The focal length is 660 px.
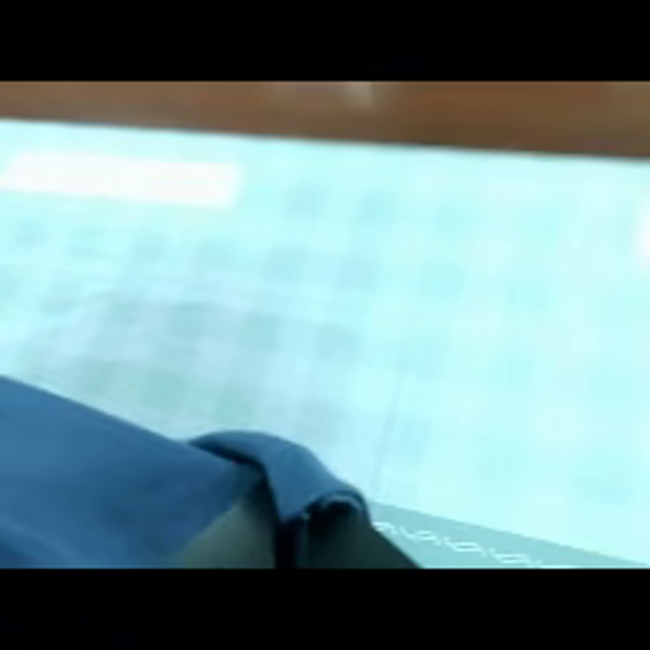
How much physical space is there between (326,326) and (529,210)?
222mm

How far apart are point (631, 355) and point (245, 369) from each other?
0.335 m

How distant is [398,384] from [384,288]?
0.322ft

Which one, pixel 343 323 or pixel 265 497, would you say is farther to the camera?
pixel 343 323

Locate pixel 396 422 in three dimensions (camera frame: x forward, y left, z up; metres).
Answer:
(0.582, -0.100, -0.054)

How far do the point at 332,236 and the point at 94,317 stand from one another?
0.258m

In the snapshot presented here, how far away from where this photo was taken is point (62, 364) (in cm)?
67.3

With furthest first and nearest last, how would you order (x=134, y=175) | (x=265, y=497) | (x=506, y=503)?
(x=134, y=175) → (x=506, y=503) → (x=265, y=497)

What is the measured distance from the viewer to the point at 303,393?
61.1 cm

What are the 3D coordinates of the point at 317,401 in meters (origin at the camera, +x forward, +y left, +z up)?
(0.605, -0.032, -0.037)

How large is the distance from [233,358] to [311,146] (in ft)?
0.838

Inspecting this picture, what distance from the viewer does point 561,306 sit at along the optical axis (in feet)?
1.927

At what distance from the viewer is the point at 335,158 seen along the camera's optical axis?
0.705 metres

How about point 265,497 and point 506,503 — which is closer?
point 265,497

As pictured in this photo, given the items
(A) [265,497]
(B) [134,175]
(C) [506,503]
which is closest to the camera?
(A) [265,497]

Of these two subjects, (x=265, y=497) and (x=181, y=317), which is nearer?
(x=265, y=497)

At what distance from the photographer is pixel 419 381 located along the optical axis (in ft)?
1.940

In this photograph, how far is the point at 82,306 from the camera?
697mm

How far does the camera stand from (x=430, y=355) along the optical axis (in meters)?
0.598

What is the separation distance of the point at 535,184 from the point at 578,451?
263mm

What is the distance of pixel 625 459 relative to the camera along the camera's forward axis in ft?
1.724

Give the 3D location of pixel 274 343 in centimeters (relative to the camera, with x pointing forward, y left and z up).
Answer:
(63.6, 0.8, 1.7)

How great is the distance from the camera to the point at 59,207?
30.19 inches
